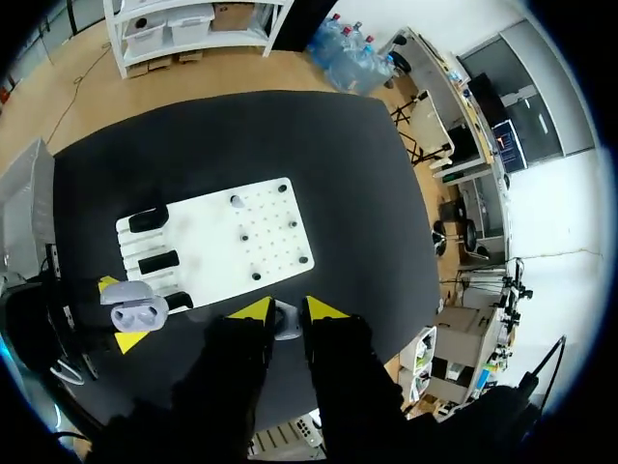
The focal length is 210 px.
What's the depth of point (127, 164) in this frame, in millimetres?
241
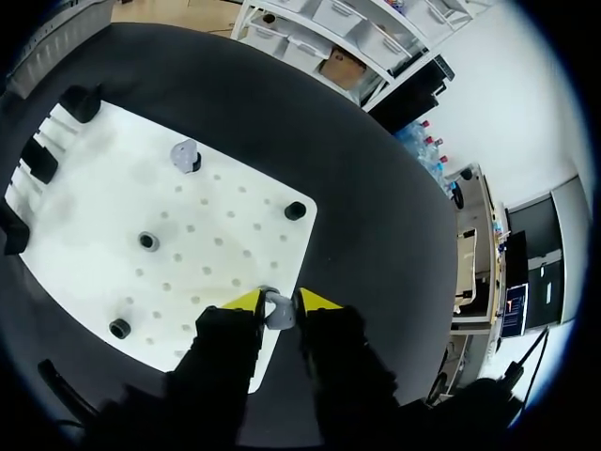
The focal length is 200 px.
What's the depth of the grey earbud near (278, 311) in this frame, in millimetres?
88
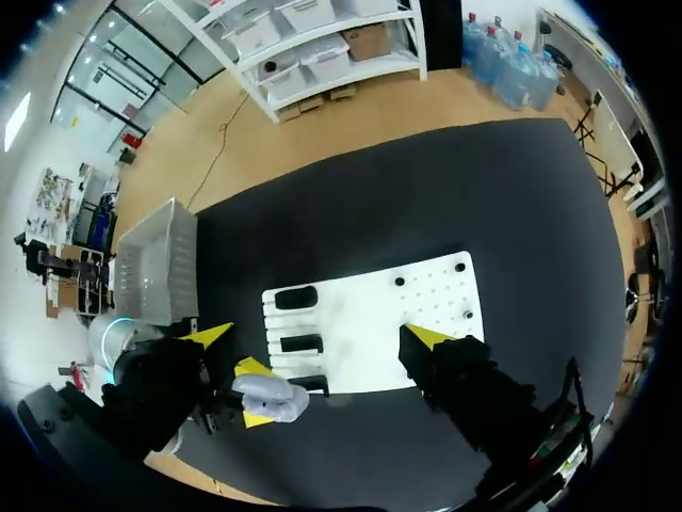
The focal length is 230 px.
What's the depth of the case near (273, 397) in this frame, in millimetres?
129
